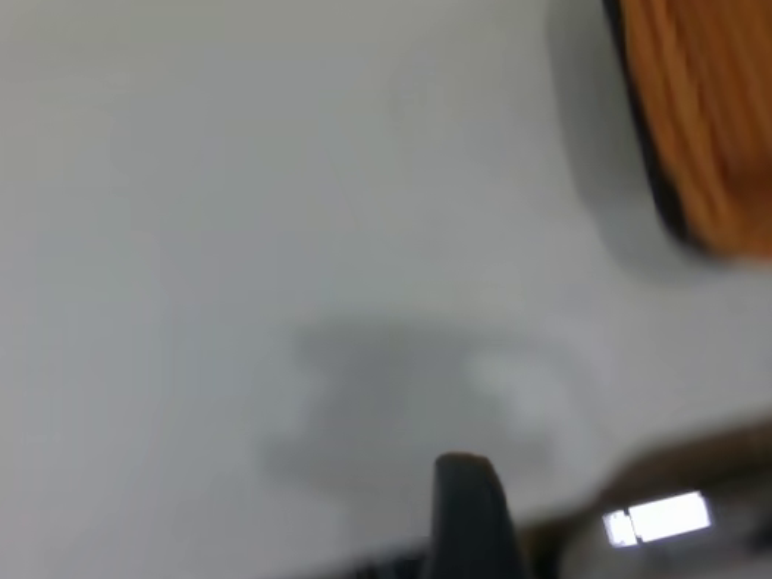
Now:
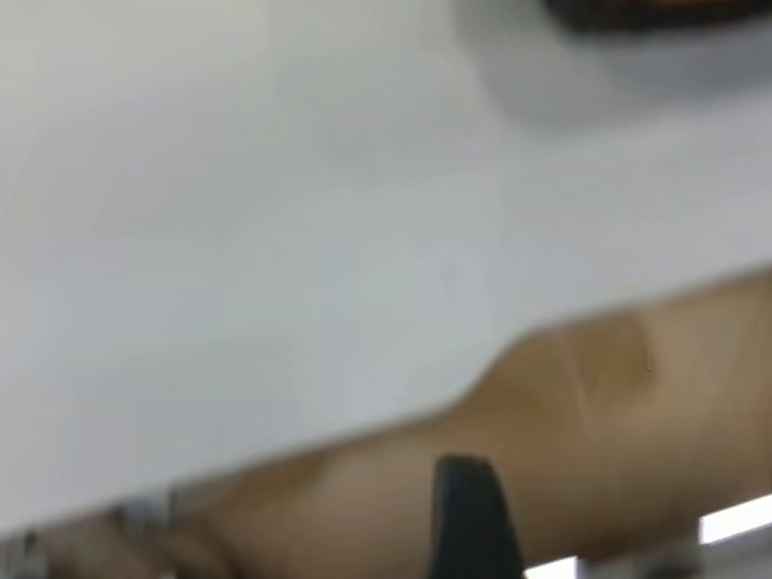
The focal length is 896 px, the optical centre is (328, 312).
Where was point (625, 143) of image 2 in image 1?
[738, 311]
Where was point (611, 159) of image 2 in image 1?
[725, 326]
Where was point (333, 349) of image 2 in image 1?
hidden
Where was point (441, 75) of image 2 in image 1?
[566, 257]
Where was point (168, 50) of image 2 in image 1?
[331, 250]
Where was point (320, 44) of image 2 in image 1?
[459, 236]
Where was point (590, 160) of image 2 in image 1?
[705, 328]
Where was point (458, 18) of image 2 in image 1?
[581, 205]
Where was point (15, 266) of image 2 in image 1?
[223, 436]
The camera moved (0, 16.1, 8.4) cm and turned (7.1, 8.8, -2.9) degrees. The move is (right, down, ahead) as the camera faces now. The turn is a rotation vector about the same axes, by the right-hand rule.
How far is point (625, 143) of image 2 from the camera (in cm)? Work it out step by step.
Same point in image 1: (738, 311)
Lens distortion: small
Without the rotation = (738, 311) rotated by (-7.1, -8.8, 2.9) degrees = (581, 436)
Shift in y = 436 - 143 = 293 px
Pixels from centre = 436 - 312 = 124 px
Depth = (focal length · move down - pixels from centre · move ahead) / shift = (896 · 16.1 - 124 · 8.4) / 293 = (14425.6 - 1041.6) / 293 = 13384 / 293 = 45.7 cm
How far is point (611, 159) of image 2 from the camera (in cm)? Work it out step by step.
Same point in image 1: (725, 326)
Lens distortion: small
Without the rotation = (725, 326) rotated by (-7.1, -8.8, 2.9) degrees = (569, 450)
Shift in y = 450 - 159 = 291 px
Pixels from centre = 450 - 312 = 138 px
Depth = (focal length · move down - pixels from centre · move ahead) / shift = (896 · 16.1 - 138 · 8.4) / 291 = (14425.6 - 1159.2) / 291 = 13266.4 / 291 = 45.6 cm
